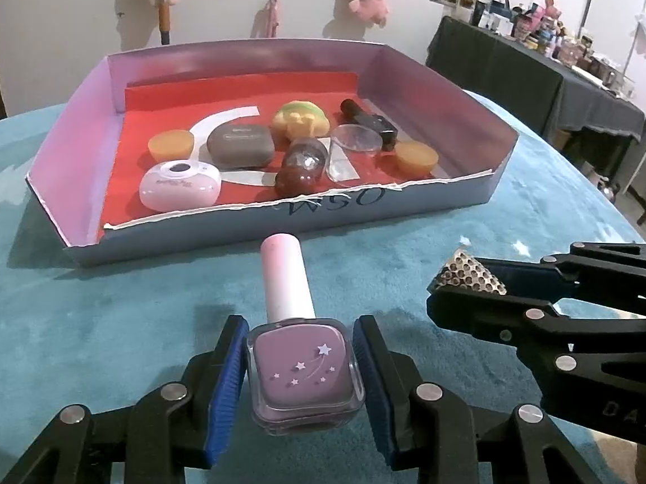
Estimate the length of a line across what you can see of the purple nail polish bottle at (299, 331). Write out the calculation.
Physical size ≈ 3.2 cm
Endpoints: (248, 337), (344, 326)
Size in the image = sqrt((344 - 248)^2 + (337 - 326)^2) = 97 px
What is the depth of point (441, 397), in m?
0.073
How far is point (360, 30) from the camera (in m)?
1.205
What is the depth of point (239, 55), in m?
0.321
